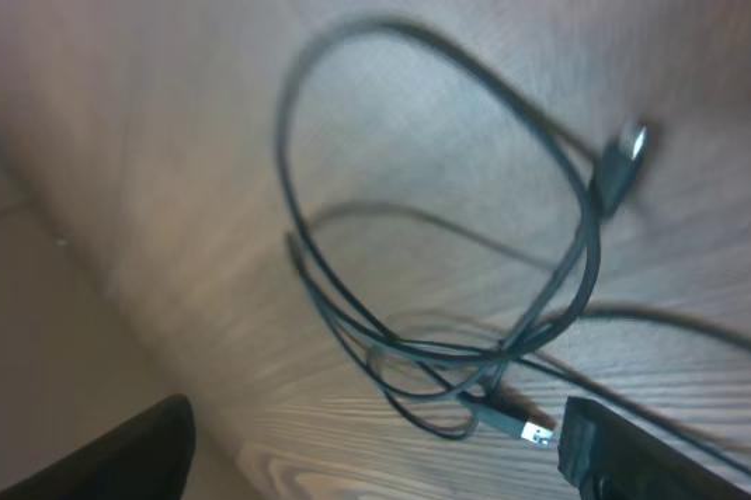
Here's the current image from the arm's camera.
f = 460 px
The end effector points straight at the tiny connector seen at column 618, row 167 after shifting 73 mm right and 36 mm up.
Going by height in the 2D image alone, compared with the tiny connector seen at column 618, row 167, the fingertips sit lower.
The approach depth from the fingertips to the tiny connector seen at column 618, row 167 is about 69 mm.
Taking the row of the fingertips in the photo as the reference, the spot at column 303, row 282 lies above it.
